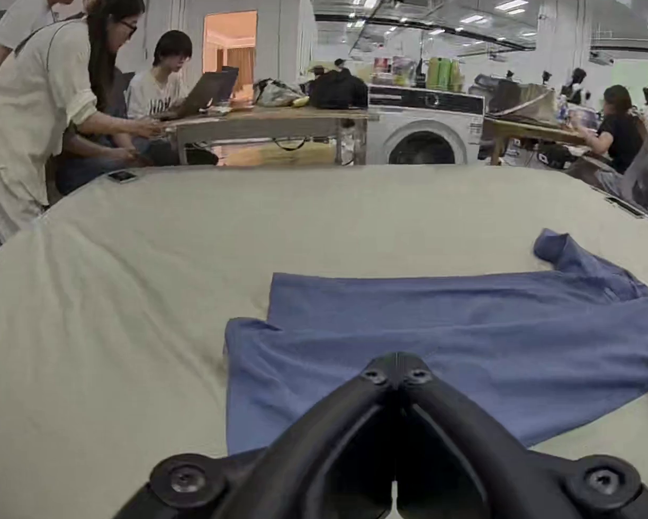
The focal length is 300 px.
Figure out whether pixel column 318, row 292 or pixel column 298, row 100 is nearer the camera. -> pixel column 318, row 292
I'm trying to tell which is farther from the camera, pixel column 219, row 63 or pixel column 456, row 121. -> pixel column 219, row 63
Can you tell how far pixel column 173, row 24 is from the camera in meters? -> 4.1
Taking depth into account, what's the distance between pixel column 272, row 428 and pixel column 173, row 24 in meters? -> 6.5
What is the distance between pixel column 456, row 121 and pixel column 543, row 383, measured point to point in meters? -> 1.3
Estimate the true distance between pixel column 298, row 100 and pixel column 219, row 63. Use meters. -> 5.6
